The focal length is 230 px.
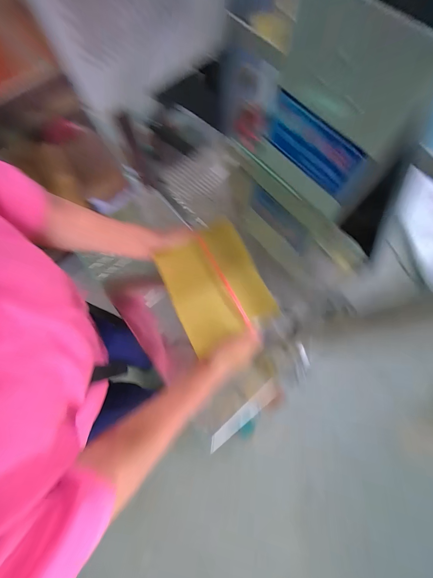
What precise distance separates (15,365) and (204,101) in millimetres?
1207

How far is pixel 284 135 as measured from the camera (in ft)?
1.666

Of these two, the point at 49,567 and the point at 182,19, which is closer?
the point at 49,567

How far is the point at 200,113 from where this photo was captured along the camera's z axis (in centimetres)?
110.9

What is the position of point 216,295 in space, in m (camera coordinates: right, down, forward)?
(0.000, 0.011, 0.408)

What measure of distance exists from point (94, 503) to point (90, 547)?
0.042 m

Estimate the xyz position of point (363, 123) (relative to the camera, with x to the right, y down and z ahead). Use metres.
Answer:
(0.265, -0.298, 0.418)

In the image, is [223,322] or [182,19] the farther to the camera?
[182,19]

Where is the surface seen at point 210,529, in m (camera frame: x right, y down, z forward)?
(-0.049, 1.948, 1.873)

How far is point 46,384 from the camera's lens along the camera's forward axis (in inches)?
8.78

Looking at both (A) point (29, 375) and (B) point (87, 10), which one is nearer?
(A) point (29, 375)

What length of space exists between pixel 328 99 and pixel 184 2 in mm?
612

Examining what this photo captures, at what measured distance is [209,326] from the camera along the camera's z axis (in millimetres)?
398

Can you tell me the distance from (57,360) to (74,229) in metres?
0.224

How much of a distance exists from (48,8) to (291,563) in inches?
97.73

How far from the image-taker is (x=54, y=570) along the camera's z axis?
0.194 m

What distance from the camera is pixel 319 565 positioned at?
48.96 inches

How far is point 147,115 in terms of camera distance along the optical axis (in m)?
1.306

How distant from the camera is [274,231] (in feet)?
2.551

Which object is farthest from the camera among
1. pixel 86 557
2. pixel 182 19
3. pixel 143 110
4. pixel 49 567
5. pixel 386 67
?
pixel 143 110

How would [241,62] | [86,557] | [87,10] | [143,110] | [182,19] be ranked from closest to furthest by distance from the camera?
1. [86,557]
2. [87,10]
3. [182,19]
4. [241,62]
5. [143,110]

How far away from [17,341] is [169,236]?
0.285 metres

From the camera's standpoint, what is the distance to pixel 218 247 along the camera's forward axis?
1.430 feet
